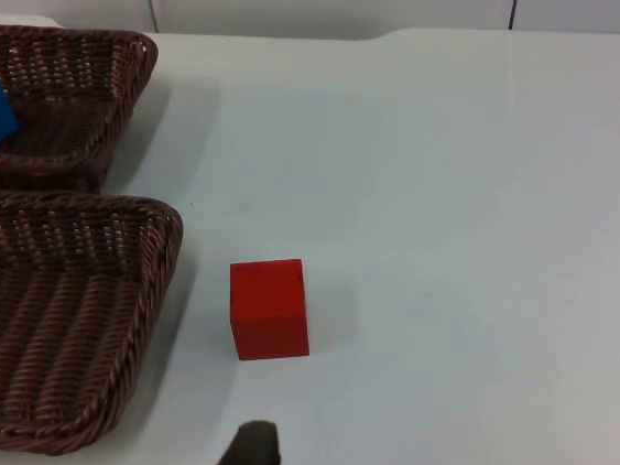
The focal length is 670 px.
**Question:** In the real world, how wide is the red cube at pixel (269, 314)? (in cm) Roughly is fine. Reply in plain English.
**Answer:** The width of the red cube at pixel (269, 314) is 5 centimetres.

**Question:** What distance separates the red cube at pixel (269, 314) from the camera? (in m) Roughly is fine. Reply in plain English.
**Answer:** The depth of the red cube at pixel (269, 314) is 0.43 metres.

